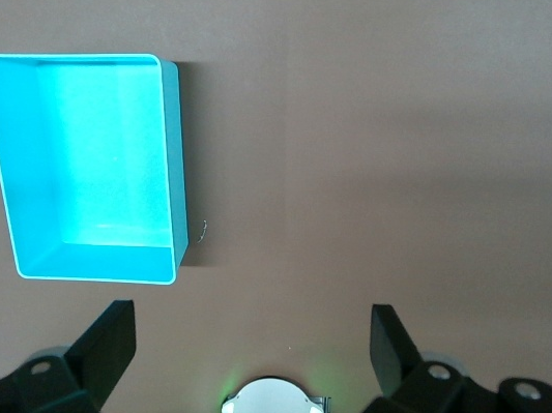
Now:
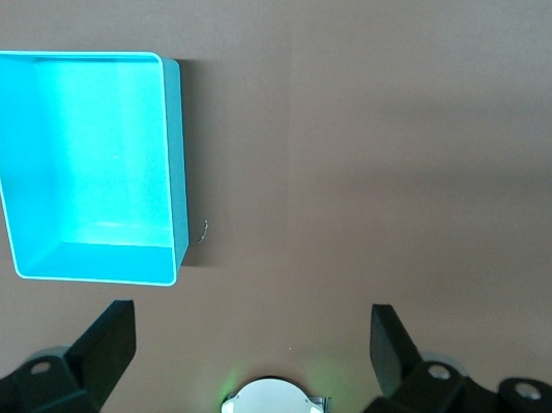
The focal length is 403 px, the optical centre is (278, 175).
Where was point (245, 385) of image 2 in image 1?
[245, 385]
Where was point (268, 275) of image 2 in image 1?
[267, 275]
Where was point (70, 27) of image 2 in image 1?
[71, 32]
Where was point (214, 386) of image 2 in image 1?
[214, 386]
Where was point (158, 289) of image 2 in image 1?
[158, 288]
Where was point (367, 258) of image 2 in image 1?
[364, 256]
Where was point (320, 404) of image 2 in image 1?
[320, 404]
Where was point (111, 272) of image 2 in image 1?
[111, 272]
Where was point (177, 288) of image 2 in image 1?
[176, 287]
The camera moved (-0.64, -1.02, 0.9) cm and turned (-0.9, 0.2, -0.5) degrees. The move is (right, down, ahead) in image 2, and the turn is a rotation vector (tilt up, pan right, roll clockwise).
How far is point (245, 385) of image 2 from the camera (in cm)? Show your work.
Match in image 1: (245, 385)
Lens distortion: small
With the camera's turn undone = (245, 385) rotated by (0.9, -0.2, 0.5) degrees = (242, 377)
Parallax in y = 377 − 385 = -8 px, too small to triangulate
Depth by eye ≈ 74.3 cm
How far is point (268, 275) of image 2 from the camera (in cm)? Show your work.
Match in image 1: (267, 275)
Lens distortion: small
With the camera's turn undone = (267, 275) rotated by (0.9, -0.2, 0.5) degrees = (265, 268)
Parallax in y = 268 − 275 = -7 px, too small to triangulate
Depth by eye ≈ 67.6 cm
